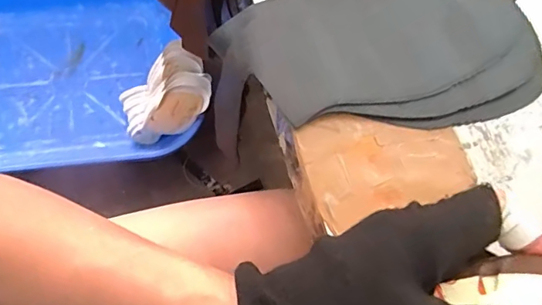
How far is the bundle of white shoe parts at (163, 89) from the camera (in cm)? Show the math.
Edge pixels: (201, 60), (130, 136)
Physical size ≈ 20.7 cm
Apparent size = √((201 - 130)² + (136 - 60)²) = 104 px
Focal length ≈ 480 px
Depth = focal length × physical size / apparent size = 480 × 20.7 / 104 = 95.5 cm
